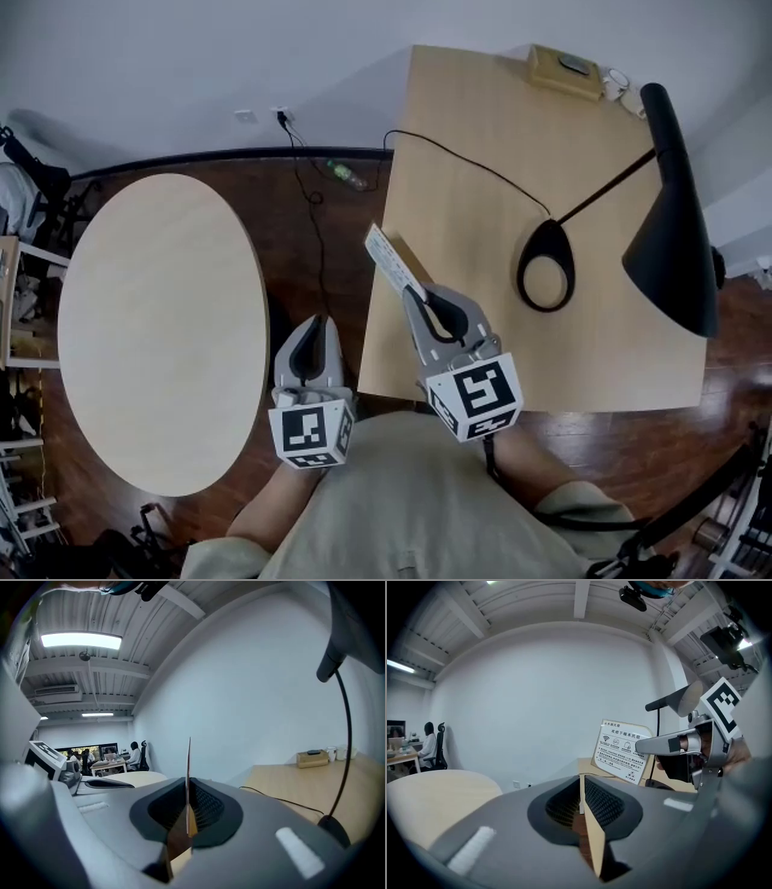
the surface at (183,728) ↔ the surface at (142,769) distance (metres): 1.71
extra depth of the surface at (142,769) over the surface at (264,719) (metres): 1.49
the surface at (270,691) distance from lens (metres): 0.55
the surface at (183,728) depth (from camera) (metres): 1.32
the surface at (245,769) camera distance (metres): 0.75
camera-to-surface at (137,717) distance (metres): 3.07
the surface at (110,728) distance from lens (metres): 3.33
